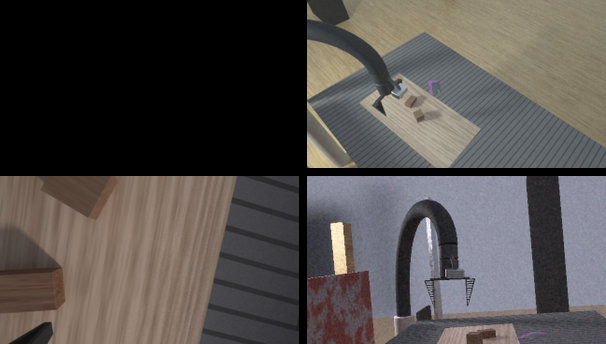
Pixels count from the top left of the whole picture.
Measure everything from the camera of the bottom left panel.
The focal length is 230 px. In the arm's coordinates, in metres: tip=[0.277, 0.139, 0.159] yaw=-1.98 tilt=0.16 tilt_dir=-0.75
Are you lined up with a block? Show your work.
Block: at (31, 290)
Where the gripper would land: (154, 275)
Offset right in the picture ≈ -0.094 m
Offset up in the picture ≈ -0.004 m
Picture right, in the arm's axes = (cos(yaw), sin(yaw)) = (cos(-1.98), sin(-1.98)) = (-0.398, -0.917)
Picture up, in the arm's axes = (-sin(yaw), cos(yaw)) = (0.917, -0.398)
Move = offset right × picture right + offset up × picture up = -0.094 × (-0.398, -0.917) + (-0.004) × (0.917, -0.398) = (0.034, 0.088) m
Target = tip + move = (0.277, 0.139) + (0.034, 0.088) = (0.311, 0.227) m
Distance to move = √(0.034² + 0.088²) = 0.094 m
Lined up (within 0.02 m)? 0.094 ≥ 0.02, so no
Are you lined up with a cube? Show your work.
Cube: at (81, 192)
Where the gripper would land: (154, 275)
Offset right in the picture ≈ -0.051 m
Offset up in the picture ≈ 0.064 m
Picture right, in the arm's axes = (cos(yaw), sin(yaw)) = (cos(-1.98), sin(-1.98)) = (-0.398, -0.917)
Picture up, in the arm's axes = (-sin(yaw), cos(yaw)) = (0.917, -0.398)
Move = offset right × picture right + offset up × picture up = -0.051 × (-0.398, -0.917) + 0.064 × (0.917, -0.398) = (0.079, 0.021) m
Target = tip + move = (0.277, 0.139) + (0.079, 0.021) = (0.356, 0.160) m
Distance to move = √(0.079² + 0.021²) = 0.082 m
Lined up (within 0.02 m)? 0.082 ≥ 0.02, so no
